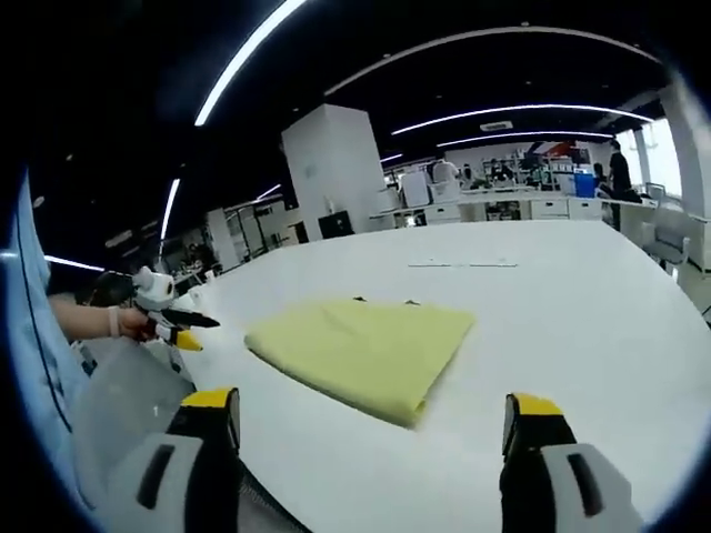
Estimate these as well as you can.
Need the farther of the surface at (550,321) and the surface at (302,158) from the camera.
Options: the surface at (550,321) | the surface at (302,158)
the surface at (302,158)
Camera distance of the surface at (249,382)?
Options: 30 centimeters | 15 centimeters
30 centimeters
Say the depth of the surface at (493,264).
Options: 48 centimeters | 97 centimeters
48 centimeters
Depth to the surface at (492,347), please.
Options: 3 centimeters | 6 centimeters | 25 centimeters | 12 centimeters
25 centimeters
